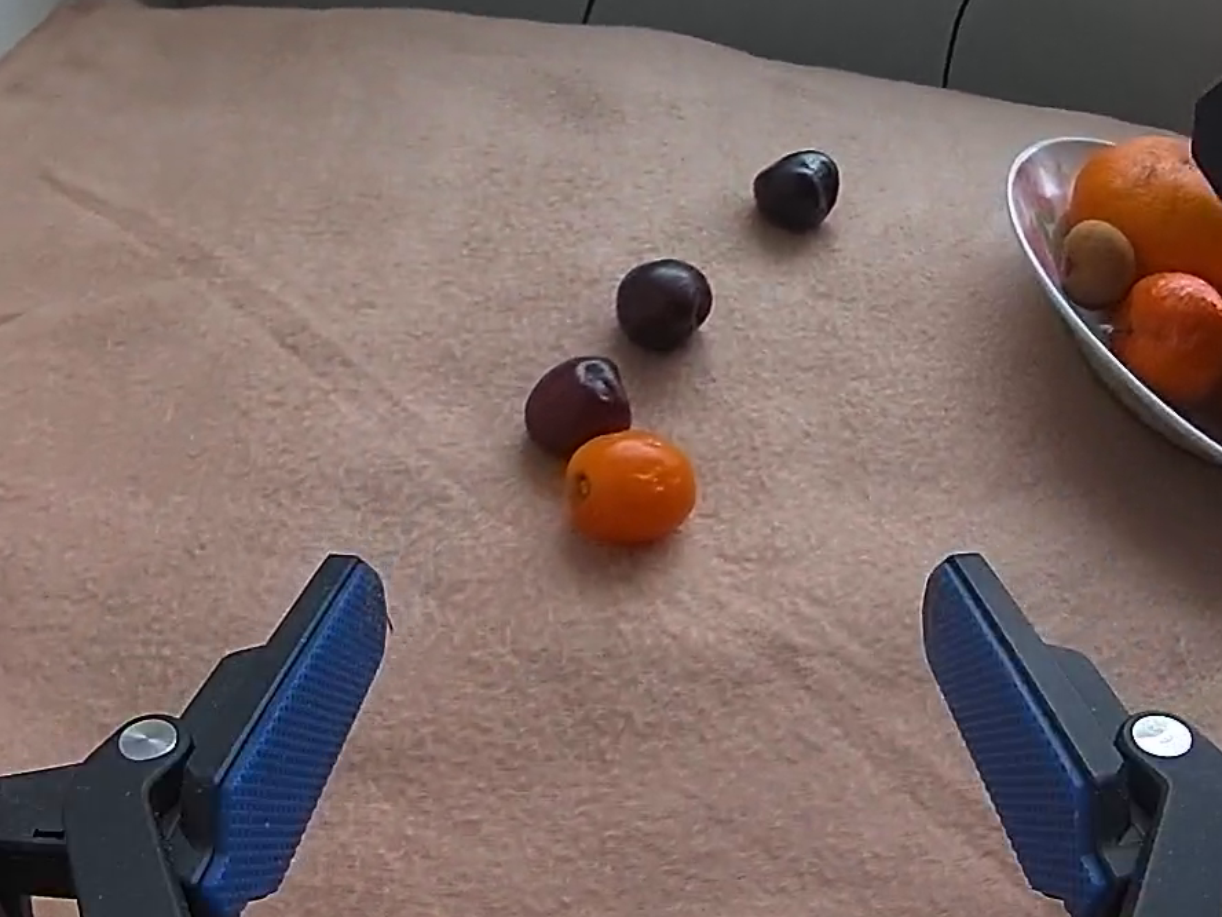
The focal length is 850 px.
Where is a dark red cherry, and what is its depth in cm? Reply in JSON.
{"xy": [577, 404], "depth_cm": 18.9}
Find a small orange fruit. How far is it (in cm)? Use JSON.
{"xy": [628, 486], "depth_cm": 17.1}
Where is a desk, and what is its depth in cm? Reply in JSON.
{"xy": [123, 528], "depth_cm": 15.3}
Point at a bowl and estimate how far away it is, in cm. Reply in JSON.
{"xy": [1113, 376], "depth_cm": 21.2}
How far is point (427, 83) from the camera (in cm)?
29.8
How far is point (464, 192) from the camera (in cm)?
25.8
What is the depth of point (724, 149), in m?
0.299
